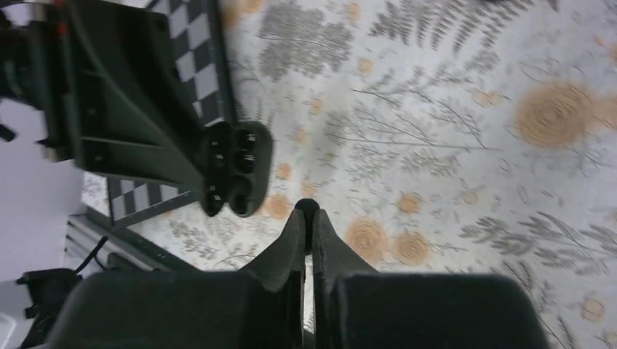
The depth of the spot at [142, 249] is 50.1 centimetres.
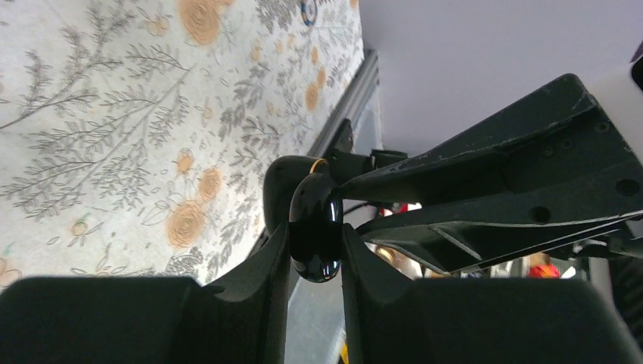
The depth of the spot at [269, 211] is 15.6 centimetres.
